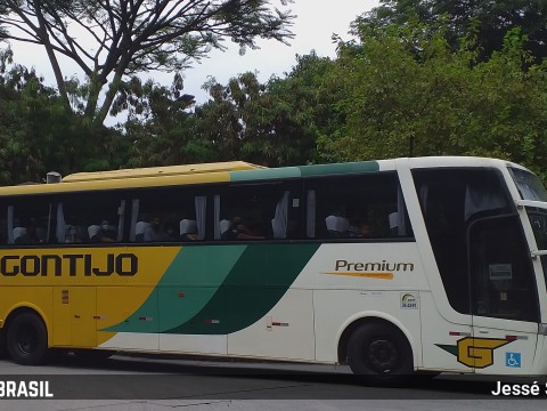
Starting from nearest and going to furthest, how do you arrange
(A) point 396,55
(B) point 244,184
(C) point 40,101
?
(B) point 244,184, (A) point 396,55, (C) point 40,101

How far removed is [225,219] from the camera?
14388 millimetres

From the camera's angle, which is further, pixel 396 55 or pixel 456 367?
pixel 396 55

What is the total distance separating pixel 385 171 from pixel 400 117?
205 inches

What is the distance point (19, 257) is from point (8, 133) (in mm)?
9249

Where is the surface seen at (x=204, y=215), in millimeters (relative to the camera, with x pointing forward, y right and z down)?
(14556, -1151, 162)

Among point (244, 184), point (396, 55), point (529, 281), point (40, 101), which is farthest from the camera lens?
point (40, 101)

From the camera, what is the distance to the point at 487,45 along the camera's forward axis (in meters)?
27.3

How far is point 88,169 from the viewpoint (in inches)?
976

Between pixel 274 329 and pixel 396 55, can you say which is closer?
pixel 274 329

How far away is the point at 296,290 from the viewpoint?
1371 centimetres

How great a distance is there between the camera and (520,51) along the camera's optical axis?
19.1m

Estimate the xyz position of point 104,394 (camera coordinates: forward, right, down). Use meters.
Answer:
(12.07, -2.35, 2.62)

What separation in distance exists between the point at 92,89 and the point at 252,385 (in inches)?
619

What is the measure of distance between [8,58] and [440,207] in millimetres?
18742

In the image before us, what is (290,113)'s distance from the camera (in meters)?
23.6

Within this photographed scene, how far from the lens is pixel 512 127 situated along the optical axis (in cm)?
1771

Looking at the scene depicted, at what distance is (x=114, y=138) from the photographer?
2597 centimetres

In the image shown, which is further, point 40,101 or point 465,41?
point 40,101

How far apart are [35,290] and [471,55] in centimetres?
1029

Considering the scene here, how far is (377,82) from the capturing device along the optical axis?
18158 millimetres

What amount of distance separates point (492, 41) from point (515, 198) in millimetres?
16132

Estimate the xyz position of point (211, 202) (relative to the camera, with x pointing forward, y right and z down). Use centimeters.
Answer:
(1451, -103, -5)
